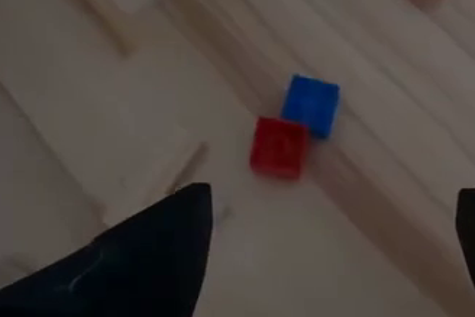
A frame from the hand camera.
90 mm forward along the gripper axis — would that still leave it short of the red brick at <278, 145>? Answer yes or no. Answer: Yes
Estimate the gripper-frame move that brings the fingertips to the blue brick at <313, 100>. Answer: The gripper should go 0.001 m to the right, 0.036 m down and 0.187 m forward.
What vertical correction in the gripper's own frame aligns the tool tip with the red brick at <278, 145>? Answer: The up/down offset of the red brick at <278, 145> from the tool axis, in gripper coordinates, is 0.058 m down.
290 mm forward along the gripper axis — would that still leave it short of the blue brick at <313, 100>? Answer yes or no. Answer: No
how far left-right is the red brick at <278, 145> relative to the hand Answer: Probably 0.021 m to the left.
